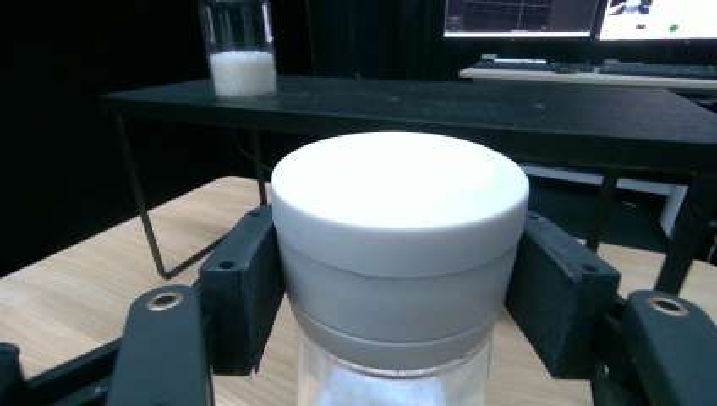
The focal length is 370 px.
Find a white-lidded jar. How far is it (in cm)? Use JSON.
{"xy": [401, 203], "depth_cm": 6.7}
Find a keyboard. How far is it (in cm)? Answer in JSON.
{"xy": [613, 68], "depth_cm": 140.2}
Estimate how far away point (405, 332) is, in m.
0.070
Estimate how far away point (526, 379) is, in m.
0.296
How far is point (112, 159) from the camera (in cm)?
122.2
